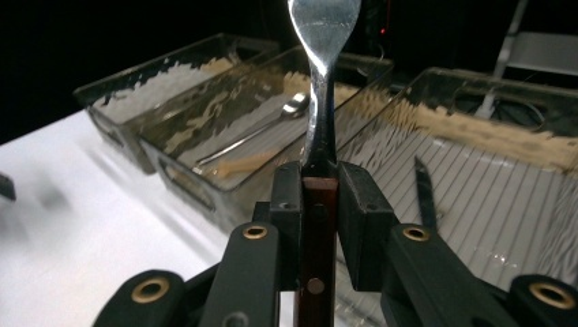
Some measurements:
For this image, determine the depth of the fork at (321,130).
~0.09 m
Range to pixel (218,203)?
~0.24 m
Is pixel (394,255) or is pixel (70,130) the farther one from the camera?
Pixel (70,130)
